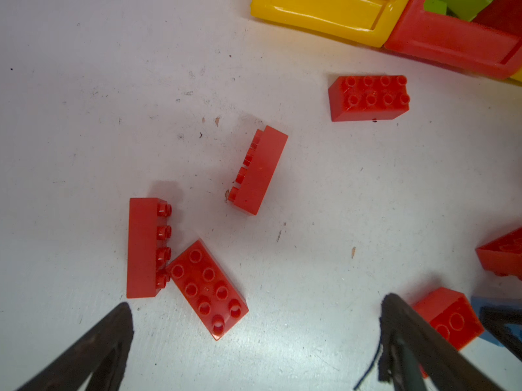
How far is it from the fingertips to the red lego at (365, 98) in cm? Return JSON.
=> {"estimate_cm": 19.3}
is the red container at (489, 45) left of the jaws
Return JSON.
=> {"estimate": false}
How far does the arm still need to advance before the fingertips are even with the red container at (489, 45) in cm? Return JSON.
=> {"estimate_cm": 15.4}
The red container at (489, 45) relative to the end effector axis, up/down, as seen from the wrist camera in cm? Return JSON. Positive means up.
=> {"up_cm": 10.9}
